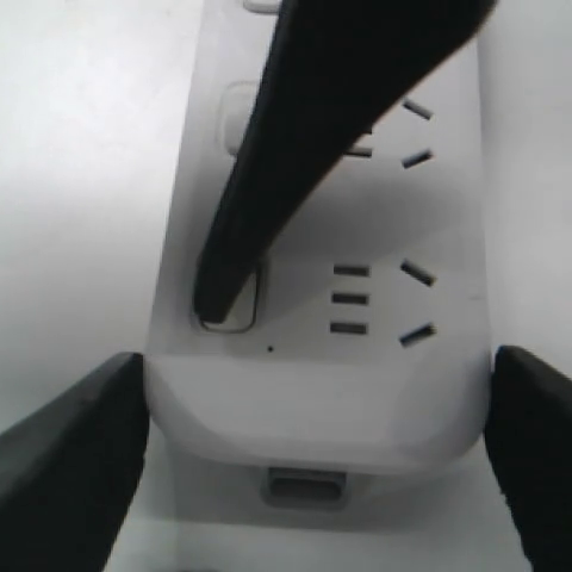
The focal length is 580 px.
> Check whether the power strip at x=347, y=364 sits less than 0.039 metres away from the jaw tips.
Yes
